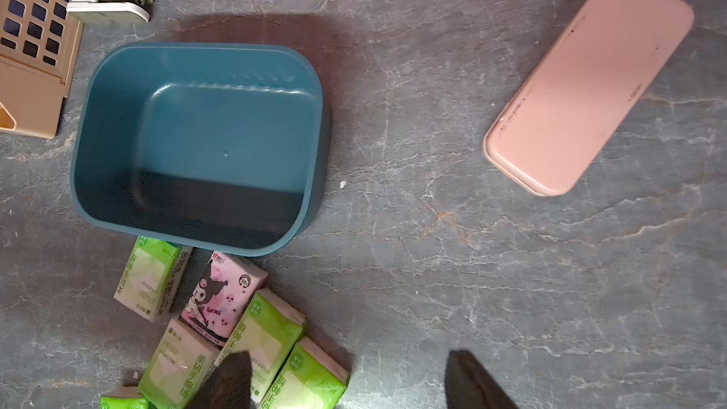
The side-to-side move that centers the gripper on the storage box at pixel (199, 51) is 13.8 cm to the left.
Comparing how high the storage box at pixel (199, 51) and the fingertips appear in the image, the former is higher.
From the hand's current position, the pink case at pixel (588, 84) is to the right.
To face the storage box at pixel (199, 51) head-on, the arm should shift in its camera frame up.
